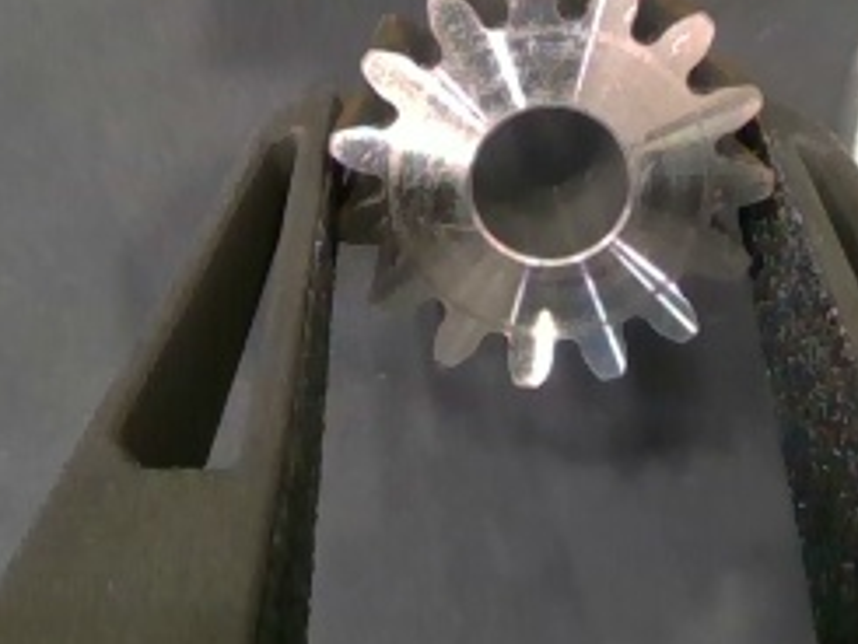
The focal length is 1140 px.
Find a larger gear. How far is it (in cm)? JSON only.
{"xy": [506, 215], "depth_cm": 11.2}
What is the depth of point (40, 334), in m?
0.165
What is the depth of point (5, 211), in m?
0.161
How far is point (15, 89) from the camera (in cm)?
15.7
